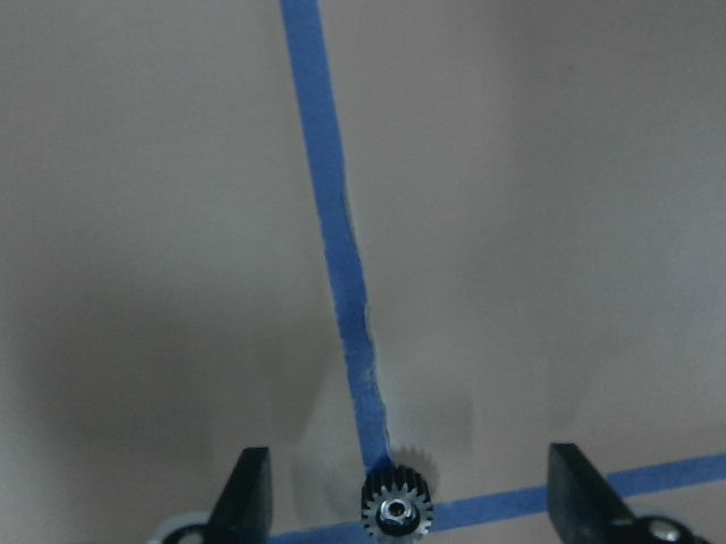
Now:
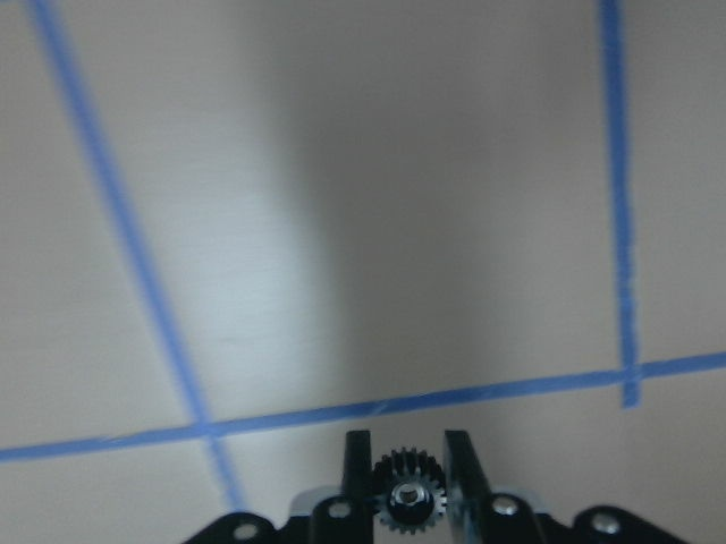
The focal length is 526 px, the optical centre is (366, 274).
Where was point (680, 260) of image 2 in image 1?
[450, 334]
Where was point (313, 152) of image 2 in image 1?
out of view
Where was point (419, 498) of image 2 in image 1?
moved
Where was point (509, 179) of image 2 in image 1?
[143, 198]
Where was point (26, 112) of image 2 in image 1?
out of view
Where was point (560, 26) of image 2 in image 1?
out of view
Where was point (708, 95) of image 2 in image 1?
[454, 57]
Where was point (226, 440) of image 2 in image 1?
out of view
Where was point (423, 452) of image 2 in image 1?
moved
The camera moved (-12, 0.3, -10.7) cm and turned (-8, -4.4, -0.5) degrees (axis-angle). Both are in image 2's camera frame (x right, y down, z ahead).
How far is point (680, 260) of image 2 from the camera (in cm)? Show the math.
Match in image 1: (450, 334)
Lens distortion: small
Corrected for the turn = (450, 334) rotated by (8, 4.4, 0.5) degrees = (491, 262)
Shift in x = 491 - 680 = -189 px
Pixels from centre = 491 - 366 = 125 px
Depth = (focal length × move right - pixels from centre × move ahead) / shift = (526 × (-12) - 125 × (-10.7)) / (-189) = (-6312 - (-1337.5)) / (-189) = -4974.5 / (-189) = 26.3 cm
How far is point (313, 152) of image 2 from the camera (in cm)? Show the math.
Match in image 1: out of view, so can't triangulate
Depth by eye ≈ 25.4 cm
